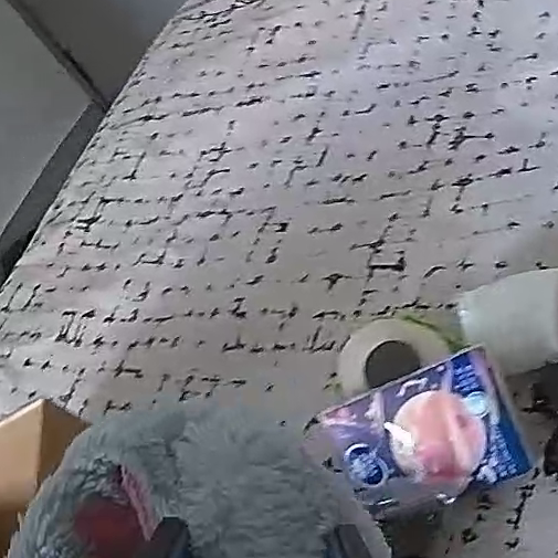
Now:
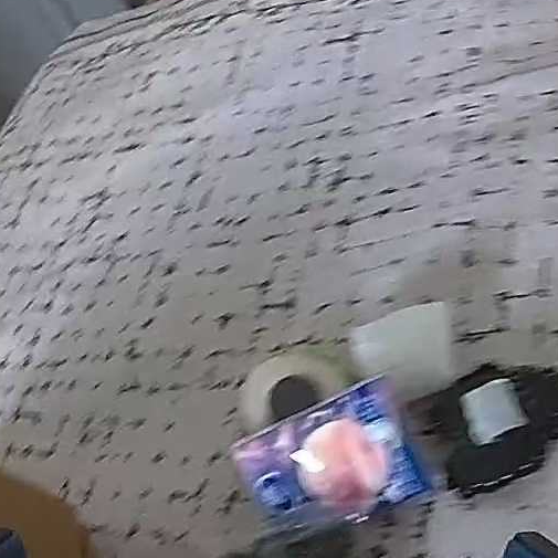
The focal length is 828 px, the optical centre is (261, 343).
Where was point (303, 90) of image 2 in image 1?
[428, 45]
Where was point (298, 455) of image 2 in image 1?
[390, 426]
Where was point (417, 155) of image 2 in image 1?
[541, 114]
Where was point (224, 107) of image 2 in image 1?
[348, 62]
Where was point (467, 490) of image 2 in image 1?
out of view
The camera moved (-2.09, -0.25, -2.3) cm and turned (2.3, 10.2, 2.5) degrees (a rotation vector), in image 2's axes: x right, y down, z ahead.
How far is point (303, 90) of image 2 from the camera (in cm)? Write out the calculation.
In image 1: (428, 45)
Lens distortion: too large to triangulate
Estimated depth ≈ 56.4 cm
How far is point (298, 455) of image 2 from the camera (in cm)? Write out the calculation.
In image 1: (390, 426)
Lens distortion: small
Without the rotation = (390, 426) rotated by (-2.3, -10.2, -2.5) degrees = (246, 456)
Parallax in x = 246 − 298 = -52 px
Pixels from centre = 246 − 261 = -15 px
Depth = (focal length × move right − pixels from centre × move ahead) / parallax = (828 × (-2.09) − (-15) × (-2.3)) / (-52) = (-1730.52 − 34.5) / (-52) = -1765.02 / (-52) = 33.9 cm
